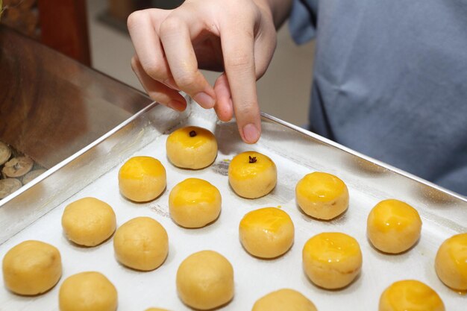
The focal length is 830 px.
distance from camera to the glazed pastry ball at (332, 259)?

The distance between the camera and the glazed pastry ball at (332, 259) comes out to 50.9 centimeters.

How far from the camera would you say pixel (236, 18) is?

By my estimate, pixel (236, 18) is 56.2 centimeters from the camera.

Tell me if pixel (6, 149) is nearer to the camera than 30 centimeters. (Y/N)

N

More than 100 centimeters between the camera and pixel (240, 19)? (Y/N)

N

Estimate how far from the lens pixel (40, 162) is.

Measured from the camera, pixel (40, 162) is 57.4 centimeters away.

